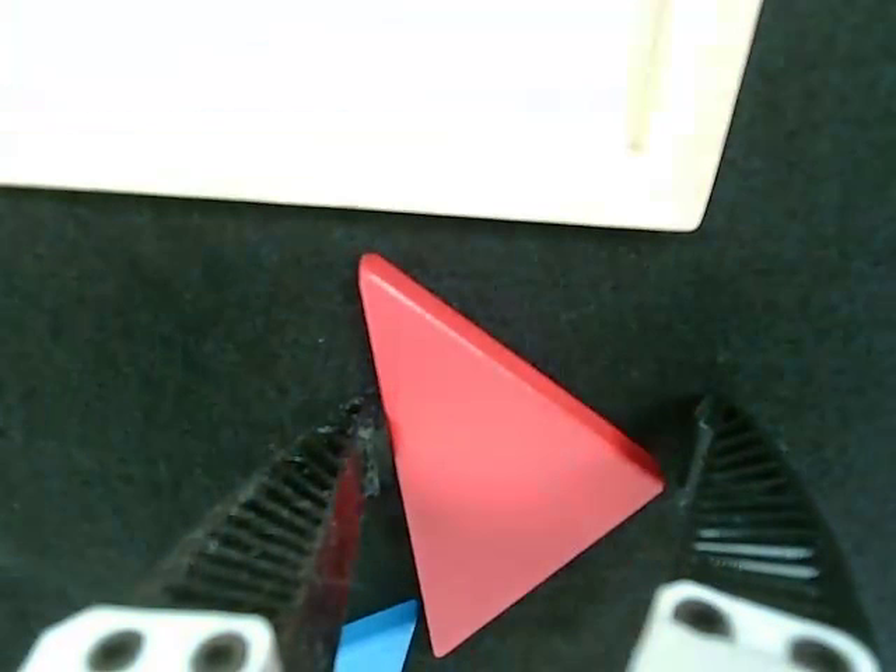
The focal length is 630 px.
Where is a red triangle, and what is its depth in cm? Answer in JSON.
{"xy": [490, 464], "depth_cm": 11.9}
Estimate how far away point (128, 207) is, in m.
0.106
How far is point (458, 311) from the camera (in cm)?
11.5
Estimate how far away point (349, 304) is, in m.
0.114
